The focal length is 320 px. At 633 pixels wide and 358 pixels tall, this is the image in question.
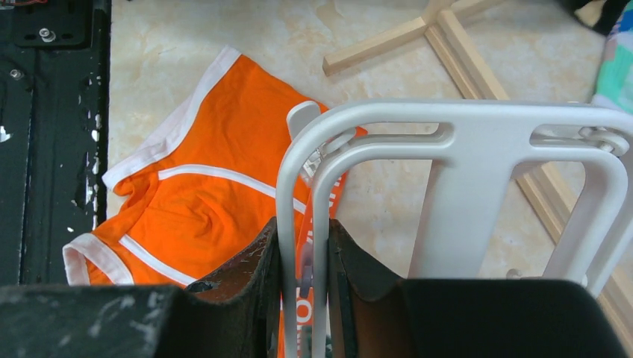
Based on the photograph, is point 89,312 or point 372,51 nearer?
point 89,312

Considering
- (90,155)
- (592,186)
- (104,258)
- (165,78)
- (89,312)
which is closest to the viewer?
(89,312)

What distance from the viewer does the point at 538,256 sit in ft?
1.11

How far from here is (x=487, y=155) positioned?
10.2 centimetres

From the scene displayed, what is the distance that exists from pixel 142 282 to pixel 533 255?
0.39 m

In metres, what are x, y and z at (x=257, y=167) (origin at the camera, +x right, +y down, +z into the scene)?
(-0.059, -0.014, 0.324)

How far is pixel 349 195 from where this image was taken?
1.101 feet

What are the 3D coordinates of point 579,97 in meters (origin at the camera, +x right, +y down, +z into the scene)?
(0.317, -0.101, 0.384)

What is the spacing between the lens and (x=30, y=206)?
11.91 inches

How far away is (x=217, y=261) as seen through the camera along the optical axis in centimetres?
29.1

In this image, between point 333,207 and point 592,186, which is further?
point 333,207

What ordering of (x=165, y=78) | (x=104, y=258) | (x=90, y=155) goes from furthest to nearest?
(x=165, y=78), (x=90, y=155), (x=104, y=258)

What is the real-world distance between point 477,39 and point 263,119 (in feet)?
0.91

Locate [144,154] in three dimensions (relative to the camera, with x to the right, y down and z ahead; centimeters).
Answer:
(-16.7, -2.6, 31.0)

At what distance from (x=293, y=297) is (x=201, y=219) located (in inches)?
7.50

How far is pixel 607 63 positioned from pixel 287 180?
480 mm

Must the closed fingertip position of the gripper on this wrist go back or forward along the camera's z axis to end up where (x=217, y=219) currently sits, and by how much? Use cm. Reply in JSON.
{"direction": "forward", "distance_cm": 14.7}

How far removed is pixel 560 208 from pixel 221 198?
1.088ft

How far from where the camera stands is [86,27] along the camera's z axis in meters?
0.34

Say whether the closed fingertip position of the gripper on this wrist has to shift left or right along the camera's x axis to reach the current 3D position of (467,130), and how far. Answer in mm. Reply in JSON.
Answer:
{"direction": "right", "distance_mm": 50}

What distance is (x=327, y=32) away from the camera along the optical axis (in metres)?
0.37

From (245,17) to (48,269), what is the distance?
0.32 metres

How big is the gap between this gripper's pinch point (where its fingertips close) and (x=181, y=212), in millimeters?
184

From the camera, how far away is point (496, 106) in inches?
3.78

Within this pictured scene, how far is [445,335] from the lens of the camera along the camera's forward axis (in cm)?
3.3

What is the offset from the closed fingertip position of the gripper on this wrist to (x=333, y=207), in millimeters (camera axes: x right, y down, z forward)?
(20, 6, 172)

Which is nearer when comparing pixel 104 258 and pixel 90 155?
pixel 104 258
